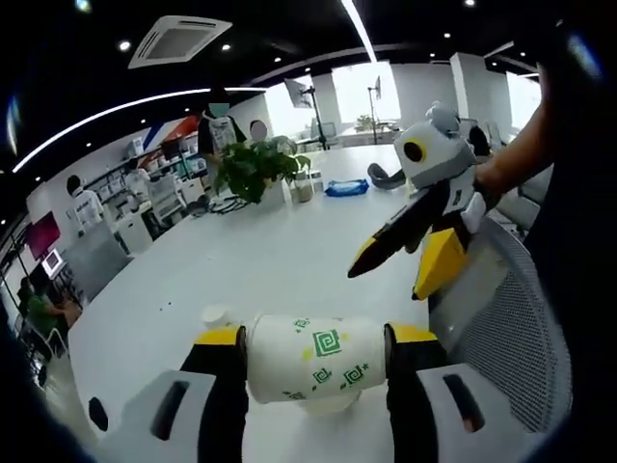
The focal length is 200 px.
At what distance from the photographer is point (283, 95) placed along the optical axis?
5.022 metres

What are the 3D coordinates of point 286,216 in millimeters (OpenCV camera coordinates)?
(-97, -53, 748)

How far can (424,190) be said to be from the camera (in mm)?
205

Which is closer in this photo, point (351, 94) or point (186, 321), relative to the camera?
point (186, 321)

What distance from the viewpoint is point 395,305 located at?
1.083ft

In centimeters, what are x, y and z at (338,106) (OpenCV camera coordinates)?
(70.0, -338.3, 478.9)

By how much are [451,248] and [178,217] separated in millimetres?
3247

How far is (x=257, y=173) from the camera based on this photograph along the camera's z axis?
71.7 cm

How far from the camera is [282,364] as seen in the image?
91mm

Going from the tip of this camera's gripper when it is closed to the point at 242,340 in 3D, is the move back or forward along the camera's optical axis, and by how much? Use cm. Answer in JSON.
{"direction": "back", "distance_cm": 3.0}

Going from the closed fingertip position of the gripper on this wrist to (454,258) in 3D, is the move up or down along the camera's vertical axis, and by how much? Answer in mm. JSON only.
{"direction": "up", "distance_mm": 34}

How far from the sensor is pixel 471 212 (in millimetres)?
114

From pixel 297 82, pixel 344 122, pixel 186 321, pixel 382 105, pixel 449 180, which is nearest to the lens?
pixel 449 180

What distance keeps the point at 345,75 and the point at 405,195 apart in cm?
544.2

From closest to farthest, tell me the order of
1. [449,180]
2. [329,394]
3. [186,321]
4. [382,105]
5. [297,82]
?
[329,394], [449,180], [186,321], [297,82], [382,105]

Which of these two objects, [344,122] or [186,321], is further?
[344,122]

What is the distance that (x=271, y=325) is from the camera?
10.9 centimetres

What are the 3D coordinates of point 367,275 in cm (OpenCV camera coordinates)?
(11.5, 9.3, 41.3)

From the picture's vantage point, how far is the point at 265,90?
5091 mm

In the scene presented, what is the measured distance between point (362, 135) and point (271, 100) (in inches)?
146.80

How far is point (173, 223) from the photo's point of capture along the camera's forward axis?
8.195 feet

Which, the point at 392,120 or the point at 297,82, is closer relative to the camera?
the point at 297,82

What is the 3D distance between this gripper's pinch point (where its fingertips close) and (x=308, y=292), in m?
0.292

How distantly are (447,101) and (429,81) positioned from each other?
27.33 inches

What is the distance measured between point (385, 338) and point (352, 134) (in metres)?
3.752

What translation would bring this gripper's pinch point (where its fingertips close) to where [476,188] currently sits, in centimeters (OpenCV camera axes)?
(14.3, -8.7, 0.6)

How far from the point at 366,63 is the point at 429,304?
5930 mm
